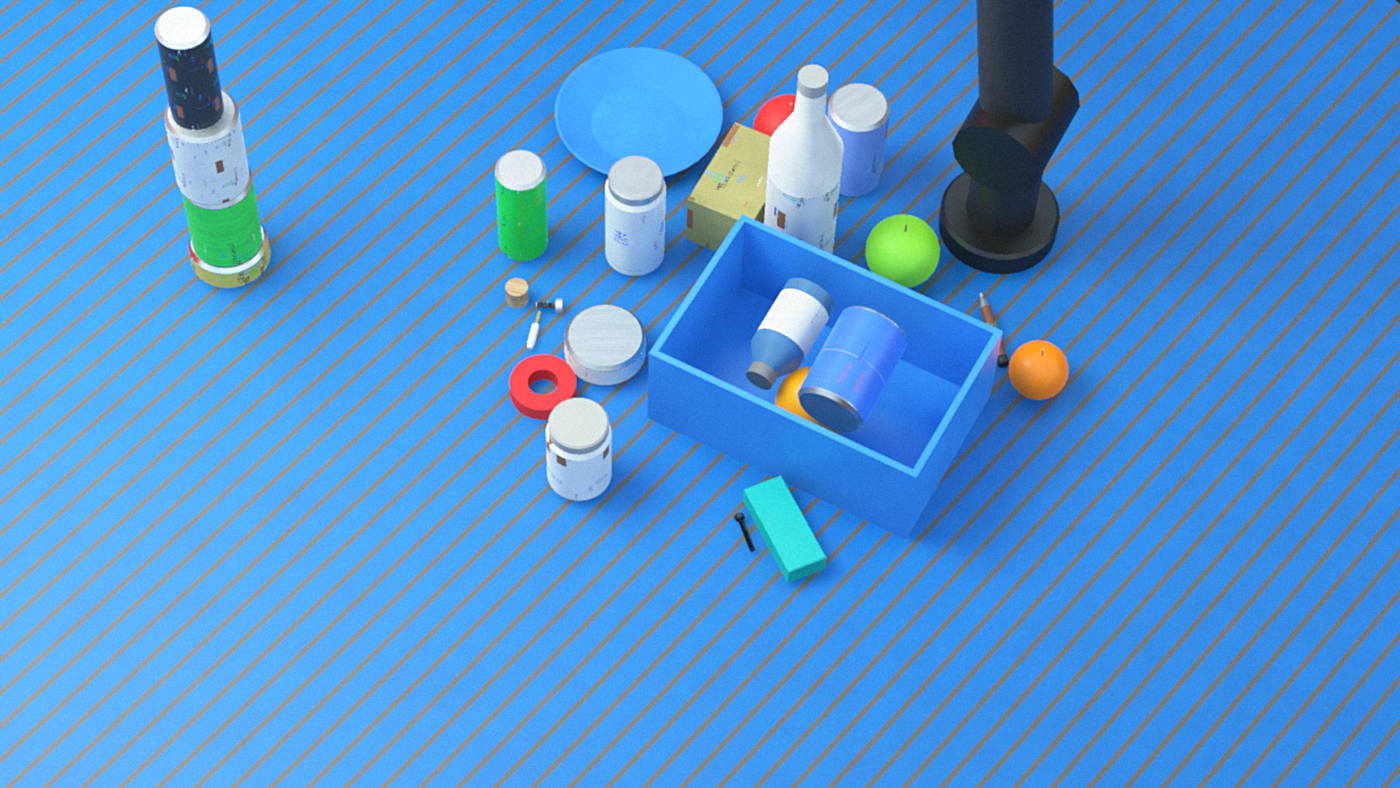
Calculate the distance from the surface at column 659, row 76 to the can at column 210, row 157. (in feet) Roughly 1.9 ft.
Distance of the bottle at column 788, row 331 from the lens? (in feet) Roughly 9.9 ft.
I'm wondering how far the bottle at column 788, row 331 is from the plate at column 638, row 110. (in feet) Roughly 1.4 ft.
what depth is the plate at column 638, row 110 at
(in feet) Roughly 10.8 ft.
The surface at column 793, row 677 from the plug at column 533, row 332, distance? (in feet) Roughly 1.6 ft.
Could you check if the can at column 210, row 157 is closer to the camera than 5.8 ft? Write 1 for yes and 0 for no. 0
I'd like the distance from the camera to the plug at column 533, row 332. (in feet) Roughly 10.3 ft.
